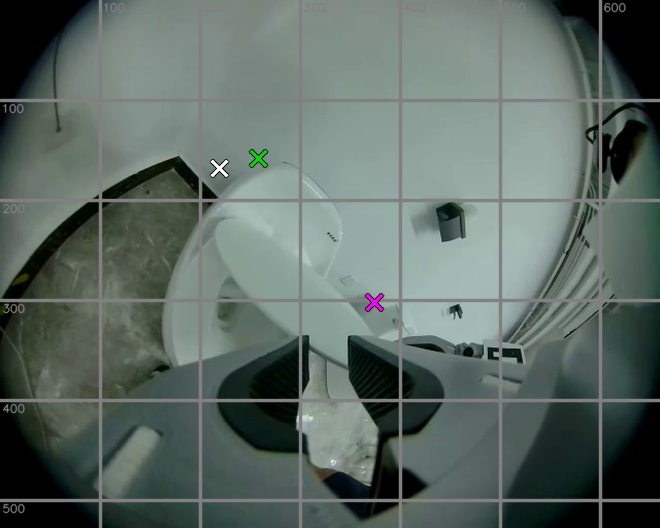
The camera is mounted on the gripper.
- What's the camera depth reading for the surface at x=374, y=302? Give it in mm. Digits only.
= 1289
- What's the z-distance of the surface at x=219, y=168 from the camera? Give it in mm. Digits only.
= 615
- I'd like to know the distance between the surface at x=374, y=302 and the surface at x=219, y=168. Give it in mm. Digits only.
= 1423
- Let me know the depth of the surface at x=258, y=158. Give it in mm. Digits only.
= 595
